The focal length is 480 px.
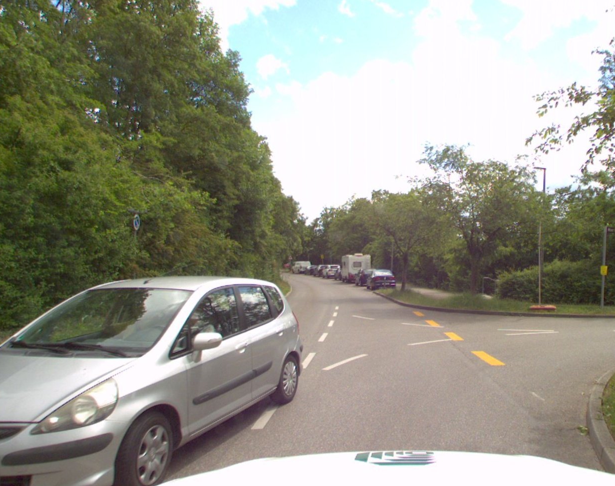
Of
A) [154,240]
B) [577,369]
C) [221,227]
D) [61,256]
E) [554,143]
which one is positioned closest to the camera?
[554,143]

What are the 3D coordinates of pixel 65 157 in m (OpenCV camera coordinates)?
(-4.40, -1.55, 10.06)

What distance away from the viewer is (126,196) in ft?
37.6

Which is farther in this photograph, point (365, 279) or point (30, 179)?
point (365, 279)

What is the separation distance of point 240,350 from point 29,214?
652cm

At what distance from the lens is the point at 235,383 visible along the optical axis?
458 cm

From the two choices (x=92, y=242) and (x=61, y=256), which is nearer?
(x=61, y=256)

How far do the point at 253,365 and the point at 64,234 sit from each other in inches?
280

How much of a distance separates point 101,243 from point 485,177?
42.4ft

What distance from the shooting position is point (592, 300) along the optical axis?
58.6 ft

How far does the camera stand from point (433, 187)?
1970cm

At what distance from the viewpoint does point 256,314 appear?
5.19 m

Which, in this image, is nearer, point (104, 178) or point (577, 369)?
point (577, 369)

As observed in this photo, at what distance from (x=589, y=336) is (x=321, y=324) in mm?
7203

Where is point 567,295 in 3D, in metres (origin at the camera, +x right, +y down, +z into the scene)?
(10.87, 2.15, 18.62)

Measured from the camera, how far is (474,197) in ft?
54.2

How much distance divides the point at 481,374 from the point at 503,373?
370 mm

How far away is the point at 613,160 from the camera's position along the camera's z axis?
5.26 m

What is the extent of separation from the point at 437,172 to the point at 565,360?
11.8m

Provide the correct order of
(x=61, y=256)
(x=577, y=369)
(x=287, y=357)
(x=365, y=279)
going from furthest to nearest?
(x=365, y=279) > (x=61, y=256) > (x=577, y=369) > (x=287, y=357)

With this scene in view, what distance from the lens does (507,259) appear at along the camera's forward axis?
26.2m

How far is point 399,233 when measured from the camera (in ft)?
91.1

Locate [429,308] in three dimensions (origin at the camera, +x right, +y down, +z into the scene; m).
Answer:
(4.83, 2.56, 18.32)
